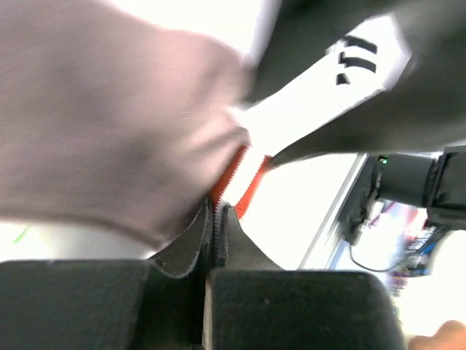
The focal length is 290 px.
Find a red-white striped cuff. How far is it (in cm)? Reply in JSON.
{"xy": [235, 189], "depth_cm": 15.2}
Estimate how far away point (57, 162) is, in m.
0.107
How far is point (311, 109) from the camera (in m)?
0.238
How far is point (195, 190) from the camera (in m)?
0.150
